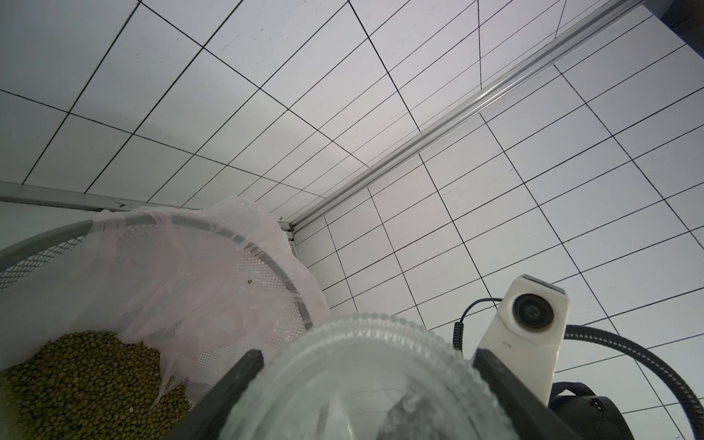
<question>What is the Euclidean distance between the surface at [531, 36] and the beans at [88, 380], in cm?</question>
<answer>82.0</answer>
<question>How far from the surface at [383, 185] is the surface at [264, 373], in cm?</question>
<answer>62.7</answer>
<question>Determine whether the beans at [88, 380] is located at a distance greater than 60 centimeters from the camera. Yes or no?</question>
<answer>no</answer>
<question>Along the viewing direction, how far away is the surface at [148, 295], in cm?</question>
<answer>22.7</answer>
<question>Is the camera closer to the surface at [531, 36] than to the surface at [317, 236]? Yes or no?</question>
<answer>yes</answer>
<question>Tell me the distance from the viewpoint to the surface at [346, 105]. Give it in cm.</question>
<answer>44.5</answer>
